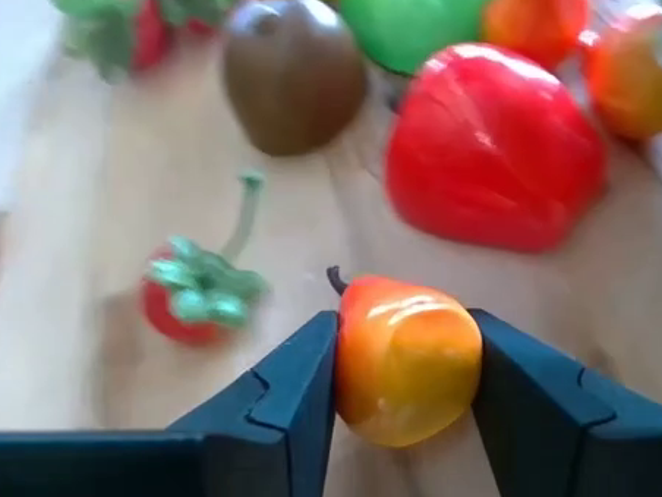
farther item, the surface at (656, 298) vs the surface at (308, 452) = surface at (656, 298)
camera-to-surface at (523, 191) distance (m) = 0.11
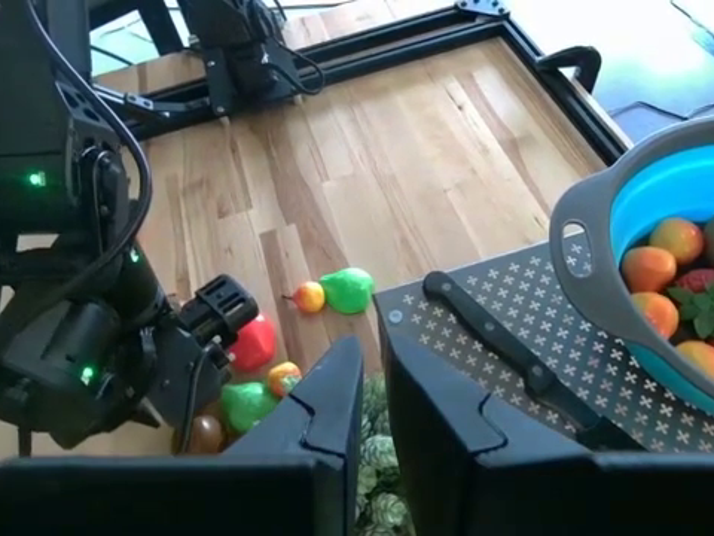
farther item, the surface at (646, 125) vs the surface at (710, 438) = surface at (646, 125)
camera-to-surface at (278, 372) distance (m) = 0.44
